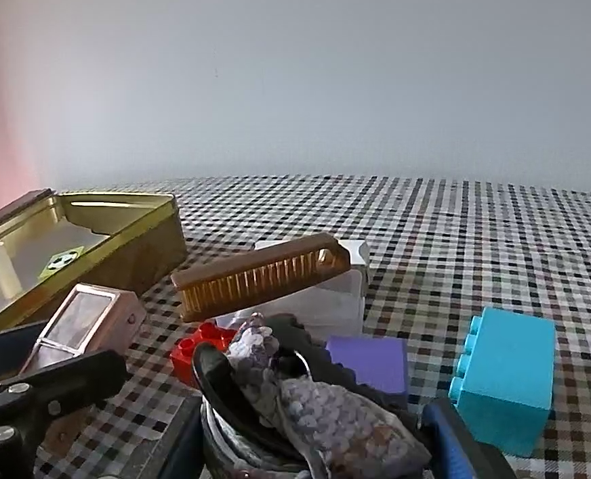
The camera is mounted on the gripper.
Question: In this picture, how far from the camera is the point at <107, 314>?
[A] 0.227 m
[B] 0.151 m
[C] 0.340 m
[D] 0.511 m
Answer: B

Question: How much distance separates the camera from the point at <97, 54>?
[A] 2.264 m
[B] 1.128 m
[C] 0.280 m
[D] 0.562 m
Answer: D

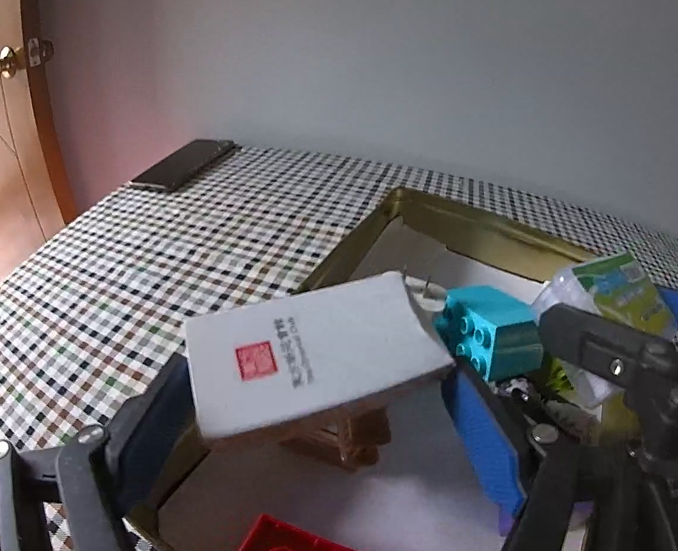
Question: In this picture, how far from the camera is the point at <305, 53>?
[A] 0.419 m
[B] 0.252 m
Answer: A

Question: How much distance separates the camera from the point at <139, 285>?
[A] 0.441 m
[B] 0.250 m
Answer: B

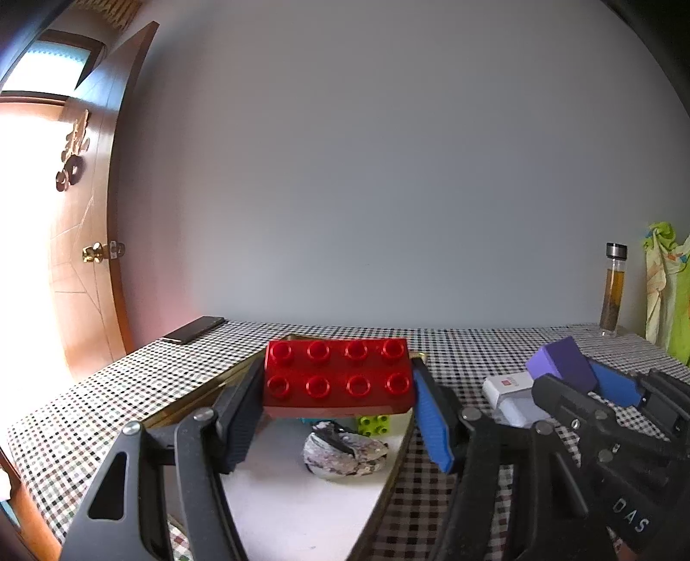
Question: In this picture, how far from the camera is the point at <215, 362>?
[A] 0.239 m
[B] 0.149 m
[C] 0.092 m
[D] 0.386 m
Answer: D

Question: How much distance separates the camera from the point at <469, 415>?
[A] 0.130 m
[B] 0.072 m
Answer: B

